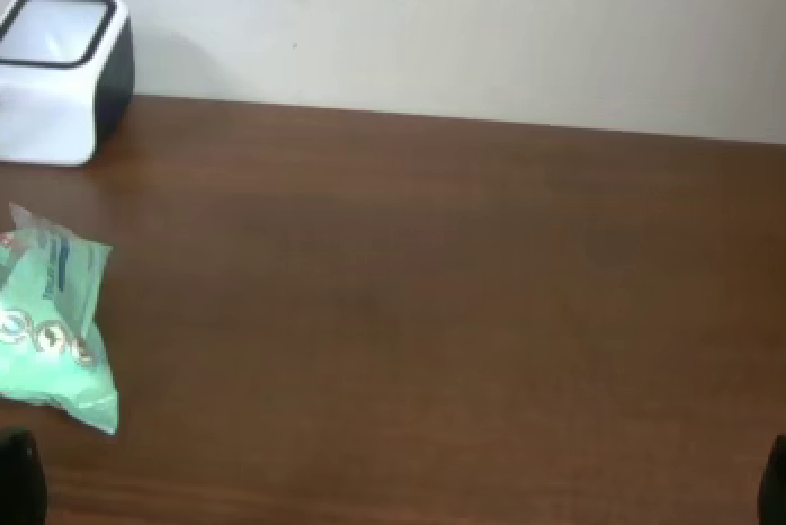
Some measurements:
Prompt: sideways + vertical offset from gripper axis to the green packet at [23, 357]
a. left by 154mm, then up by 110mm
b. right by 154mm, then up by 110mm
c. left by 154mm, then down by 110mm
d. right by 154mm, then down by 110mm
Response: c

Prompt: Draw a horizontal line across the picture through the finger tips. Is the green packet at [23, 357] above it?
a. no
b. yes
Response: b

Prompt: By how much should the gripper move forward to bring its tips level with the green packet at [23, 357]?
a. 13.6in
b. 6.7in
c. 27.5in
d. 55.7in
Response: b

